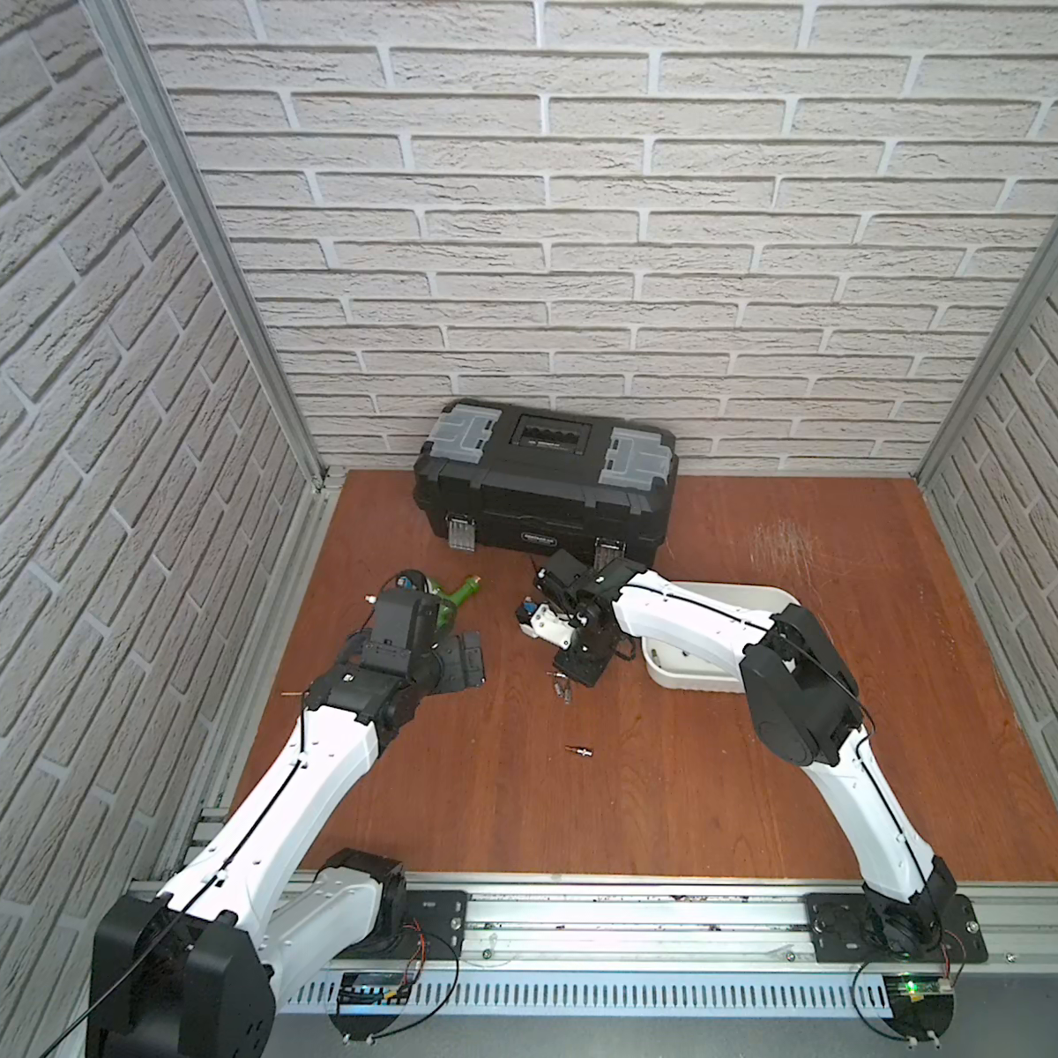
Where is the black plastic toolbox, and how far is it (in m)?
(516, 478), 0.985 m
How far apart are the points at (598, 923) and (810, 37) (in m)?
1.066
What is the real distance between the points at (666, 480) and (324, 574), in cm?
60.1
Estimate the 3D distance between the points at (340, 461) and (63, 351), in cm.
59.8
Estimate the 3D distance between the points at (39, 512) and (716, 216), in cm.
87.7
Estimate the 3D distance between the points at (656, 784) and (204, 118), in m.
1.034
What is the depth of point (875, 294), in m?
0.980
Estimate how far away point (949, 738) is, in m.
0.903
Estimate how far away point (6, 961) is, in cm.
61.1
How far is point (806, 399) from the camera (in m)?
1.138
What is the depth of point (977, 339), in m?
1.039
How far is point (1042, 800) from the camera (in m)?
0.849
